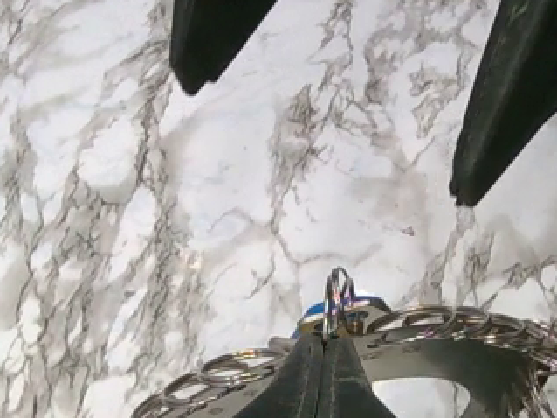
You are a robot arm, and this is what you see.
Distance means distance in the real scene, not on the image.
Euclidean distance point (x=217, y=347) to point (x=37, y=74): 30 cm
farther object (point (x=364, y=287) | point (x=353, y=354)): point (x=364, y=287)
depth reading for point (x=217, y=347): 41 cm
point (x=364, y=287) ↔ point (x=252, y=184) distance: 11 cm
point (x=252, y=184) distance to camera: 48 cm
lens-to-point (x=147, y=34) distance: 59 cm
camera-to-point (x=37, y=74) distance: 58 cm
